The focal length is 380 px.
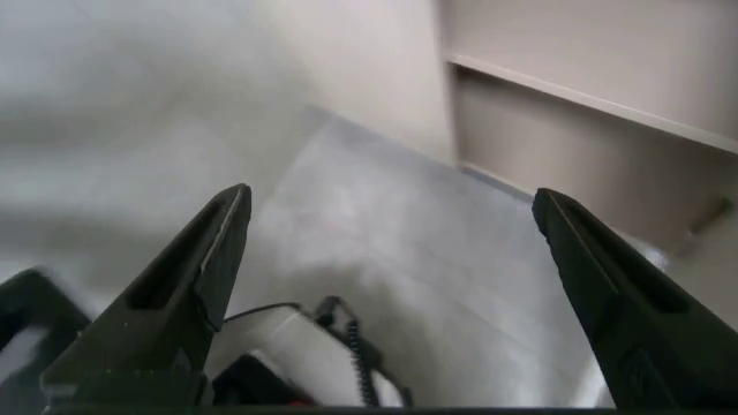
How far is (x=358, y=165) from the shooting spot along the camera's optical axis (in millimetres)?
1000

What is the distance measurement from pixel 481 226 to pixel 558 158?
0.220 metres

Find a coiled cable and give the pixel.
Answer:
(362,367)

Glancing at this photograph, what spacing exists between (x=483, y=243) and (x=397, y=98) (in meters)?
0.380

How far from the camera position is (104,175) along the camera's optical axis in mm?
674

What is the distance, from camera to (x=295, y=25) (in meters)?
0.653

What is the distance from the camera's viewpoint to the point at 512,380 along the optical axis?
717mm

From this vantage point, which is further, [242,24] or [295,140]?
[295,140]

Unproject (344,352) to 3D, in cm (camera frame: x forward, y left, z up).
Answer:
(52.9, 3.2, -20.4)

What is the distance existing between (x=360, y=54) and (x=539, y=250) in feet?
1.755

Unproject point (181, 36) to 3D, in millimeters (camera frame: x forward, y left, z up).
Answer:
(656, 322, 295)

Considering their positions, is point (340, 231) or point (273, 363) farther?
point (340, 231)

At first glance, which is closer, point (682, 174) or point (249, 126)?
point (682, 174)

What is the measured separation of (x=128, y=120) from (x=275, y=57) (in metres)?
0.320

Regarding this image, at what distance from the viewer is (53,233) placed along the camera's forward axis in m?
0.658

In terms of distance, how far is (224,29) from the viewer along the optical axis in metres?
0.712

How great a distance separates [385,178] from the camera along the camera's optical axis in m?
0.963

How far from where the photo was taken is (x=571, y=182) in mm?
688
